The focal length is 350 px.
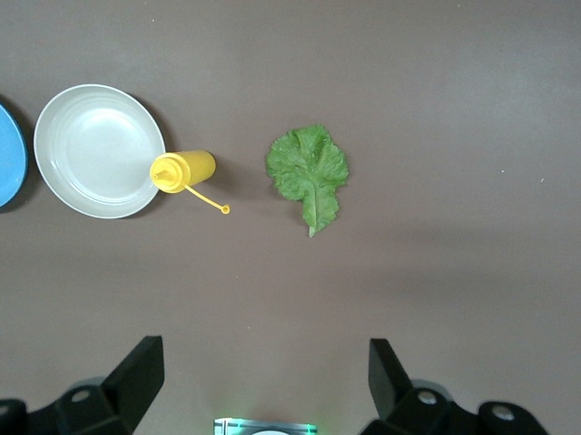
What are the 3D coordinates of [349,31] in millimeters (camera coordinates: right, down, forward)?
(80, -269, 499)

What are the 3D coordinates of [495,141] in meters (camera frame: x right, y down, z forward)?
(0.308, -0.118, 0.530)

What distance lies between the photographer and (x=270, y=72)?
51.4 cm

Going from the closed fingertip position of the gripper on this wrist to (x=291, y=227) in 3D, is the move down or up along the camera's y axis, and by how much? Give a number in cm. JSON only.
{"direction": "up", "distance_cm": 4.5}

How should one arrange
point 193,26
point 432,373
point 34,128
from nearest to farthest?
point 193,26 < point 34,128 < point 432,373

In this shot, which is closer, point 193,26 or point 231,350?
point 193,26

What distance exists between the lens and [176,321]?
614 millimetres

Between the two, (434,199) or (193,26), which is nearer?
(193,26)

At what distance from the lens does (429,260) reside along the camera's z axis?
577mm

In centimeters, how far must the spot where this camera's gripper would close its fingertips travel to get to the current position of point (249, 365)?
51.5

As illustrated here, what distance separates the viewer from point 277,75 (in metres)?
0.515

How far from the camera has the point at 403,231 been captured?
56.6 cm

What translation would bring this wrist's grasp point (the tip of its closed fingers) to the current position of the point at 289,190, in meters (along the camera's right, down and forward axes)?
(0.005, -0.102, 0.366)

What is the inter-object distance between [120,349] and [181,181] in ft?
1.326

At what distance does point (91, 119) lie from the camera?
0.531 meters

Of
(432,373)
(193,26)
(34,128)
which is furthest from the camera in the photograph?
(432,373)

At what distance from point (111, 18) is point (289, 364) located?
0.622 meters

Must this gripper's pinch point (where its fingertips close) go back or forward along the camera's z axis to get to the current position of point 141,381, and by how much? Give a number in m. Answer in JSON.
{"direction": "back", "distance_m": 0.037}

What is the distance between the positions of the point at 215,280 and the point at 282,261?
0.119 m

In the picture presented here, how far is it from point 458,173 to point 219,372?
533 millimetres

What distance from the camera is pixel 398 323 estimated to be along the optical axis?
605mm

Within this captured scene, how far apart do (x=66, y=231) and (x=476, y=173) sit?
66.8 centimetres

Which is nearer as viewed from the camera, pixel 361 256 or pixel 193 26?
pixel 193 26

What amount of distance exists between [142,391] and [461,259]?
557mm

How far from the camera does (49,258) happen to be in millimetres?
591

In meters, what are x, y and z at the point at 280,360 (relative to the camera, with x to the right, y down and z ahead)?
(-0.021, 0.253, 0.627)

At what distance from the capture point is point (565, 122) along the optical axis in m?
0.522
